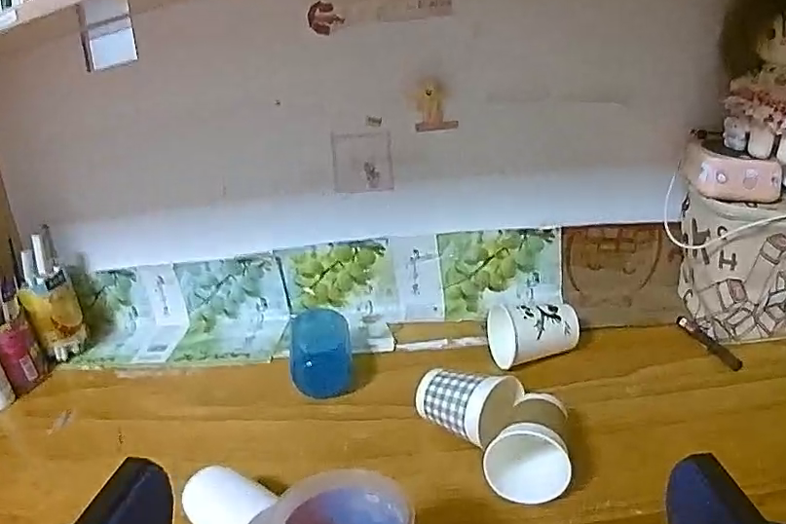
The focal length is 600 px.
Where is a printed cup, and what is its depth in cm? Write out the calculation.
Location: (531, 333)
Edge pixels: (485, 334), (580, 334)
Apparent span = 580 - 485 = 95 px
True span: about 10.5 cm
Distance = focal length * true span / apparent span = 600 * 10.5 / 95 = 66.3 cm
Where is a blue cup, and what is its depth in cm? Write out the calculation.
Location: (321, 353)
Edge pixels: (288, 353), (354, 353)
Apparent span = 354 - 288 = 66 px
True span: about 7.1 cm
Distance = focal length * true span / apparent span = 600 * 7.1 / 66 = 64.5 cm
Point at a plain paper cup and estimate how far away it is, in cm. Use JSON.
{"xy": [526, 456], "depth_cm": 47.1}
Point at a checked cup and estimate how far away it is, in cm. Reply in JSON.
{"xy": [469, 401], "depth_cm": 51.9}
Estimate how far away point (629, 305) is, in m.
0.74
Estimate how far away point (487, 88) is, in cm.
66.7
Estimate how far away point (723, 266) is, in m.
0.60
